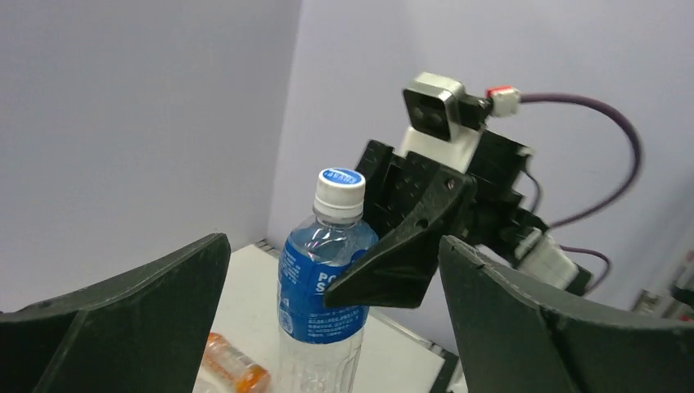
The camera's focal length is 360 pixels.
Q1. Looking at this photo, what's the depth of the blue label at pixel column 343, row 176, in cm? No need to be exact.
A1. ~22 centimetres.

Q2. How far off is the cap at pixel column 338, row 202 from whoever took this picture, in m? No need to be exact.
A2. ~0.21 metres.

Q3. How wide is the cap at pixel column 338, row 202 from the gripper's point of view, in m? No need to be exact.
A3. ~0.03 metres.

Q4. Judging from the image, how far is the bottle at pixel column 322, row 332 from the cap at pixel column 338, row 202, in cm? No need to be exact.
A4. ~9 centimetres.

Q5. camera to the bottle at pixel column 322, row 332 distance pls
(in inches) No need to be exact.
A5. ~9 inches.

